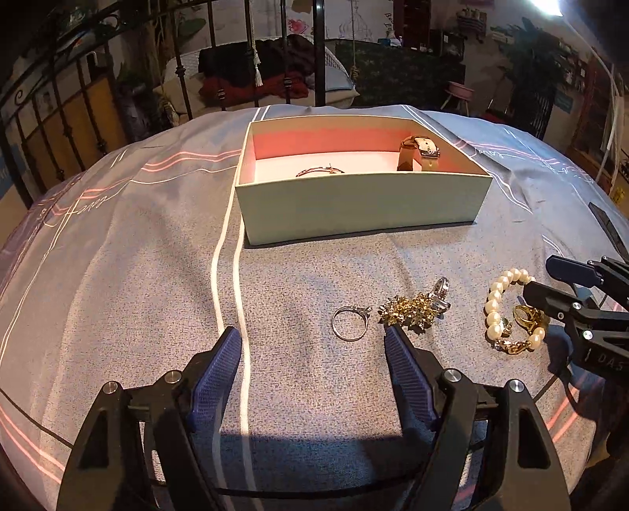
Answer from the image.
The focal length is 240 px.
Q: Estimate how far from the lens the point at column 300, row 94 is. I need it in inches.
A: 42.4 in
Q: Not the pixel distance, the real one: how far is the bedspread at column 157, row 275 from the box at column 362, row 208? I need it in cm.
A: 14.8 cm
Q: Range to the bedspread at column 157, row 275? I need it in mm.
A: 143 mm
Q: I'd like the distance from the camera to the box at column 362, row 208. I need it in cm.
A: 15.6 cm
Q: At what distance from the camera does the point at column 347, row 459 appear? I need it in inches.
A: 3.0 in
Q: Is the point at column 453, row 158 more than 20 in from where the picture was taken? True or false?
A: false
